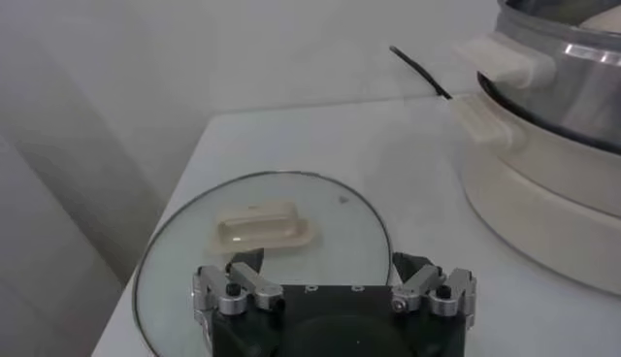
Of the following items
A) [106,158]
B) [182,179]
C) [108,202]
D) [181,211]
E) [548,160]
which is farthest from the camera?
[108,202]

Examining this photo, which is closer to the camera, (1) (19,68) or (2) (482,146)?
(2) (482,146)

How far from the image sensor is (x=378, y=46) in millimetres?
547

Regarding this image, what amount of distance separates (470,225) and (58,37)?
681mm

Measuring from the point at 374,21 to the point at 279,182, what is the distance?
313mm

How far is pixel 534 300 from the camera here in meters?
0.292

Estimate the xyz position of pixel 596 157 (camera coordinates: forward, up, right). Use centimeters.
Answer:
(23.1, 1.6, 20.8)

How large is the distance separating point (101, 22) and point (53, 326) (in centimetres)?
52.5

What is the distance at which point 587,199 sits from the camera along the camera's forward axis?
0.254 meters

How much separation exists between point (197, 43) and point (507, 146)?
0.492m

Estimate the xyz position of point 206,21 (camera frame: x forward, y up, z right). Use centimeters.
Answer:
(51.7, 25.7, -17.3)

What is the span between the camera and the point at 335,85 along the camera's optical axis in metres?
0.591

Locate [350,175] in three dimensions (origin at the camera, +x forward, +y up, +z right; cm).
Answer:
(44.9, 0.7, 5.4)

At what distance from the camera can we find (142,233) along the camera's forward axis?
79.4 centimetres

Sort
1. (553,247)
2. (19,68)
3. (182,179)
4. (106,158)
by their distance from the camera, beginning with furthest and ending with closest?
(106,158), (19,68), (182,179), (553,247)

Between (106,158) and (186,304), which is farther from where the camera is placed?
(106,158)

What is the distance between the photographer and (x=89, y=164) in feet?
2.205

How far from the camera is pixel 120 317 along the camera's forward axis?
317mm

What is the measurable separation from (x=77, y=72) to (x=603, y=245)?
29.88 inches

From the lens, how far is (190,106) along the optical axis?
0.606 m

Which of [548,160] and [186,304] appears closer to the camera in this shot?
[548,160]

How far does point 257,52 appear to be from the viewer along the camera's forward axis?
0.551m

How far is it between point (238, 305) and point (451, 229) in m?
0.290
